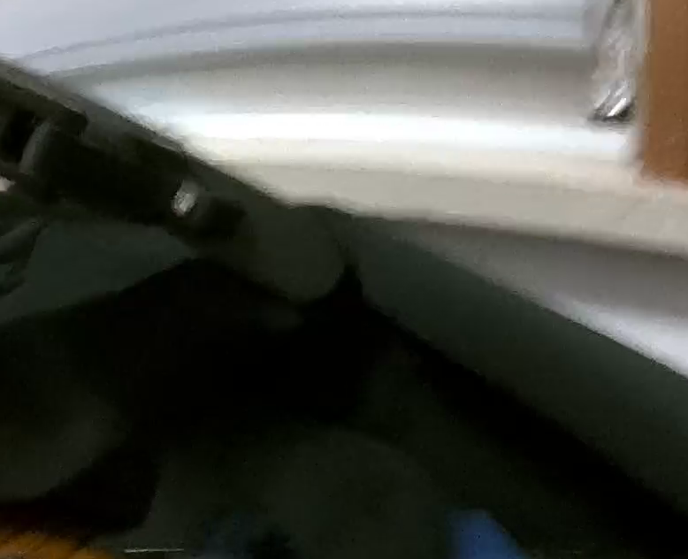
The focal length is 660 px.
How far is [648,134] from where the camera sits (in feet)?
0.933

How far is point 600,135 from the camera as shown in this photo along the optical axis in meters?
0.359

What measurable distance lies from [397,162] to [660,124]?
0.133 m

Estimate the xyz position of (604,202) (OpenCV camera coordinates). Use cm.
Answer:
(12.0, -3.9, 29.0)

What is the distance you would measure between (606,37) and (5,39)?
50.1 cm

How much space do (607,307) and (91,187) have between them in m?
0.259

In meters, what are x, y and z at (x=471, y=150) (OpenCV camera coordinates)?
(0.072, -0.075, 0.370)

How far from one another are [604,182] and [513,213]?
4.7 cm

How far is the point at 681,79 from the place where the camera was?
0.882 ft

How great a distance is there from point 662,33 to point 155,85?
34.8 cm

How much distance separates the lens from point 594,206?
0.292 m

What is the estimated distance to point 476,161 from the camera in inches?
13.28

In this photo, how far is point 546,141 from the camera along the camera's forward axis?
0.374 m

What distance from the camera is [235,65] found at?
1.422 feet

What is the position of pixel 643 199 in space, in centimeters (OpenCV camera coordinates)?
(13.7, -4.0, 28.1)

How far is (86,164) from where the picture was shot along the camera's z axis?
4.68 inches

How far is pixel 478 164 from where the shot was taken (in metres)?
0.330
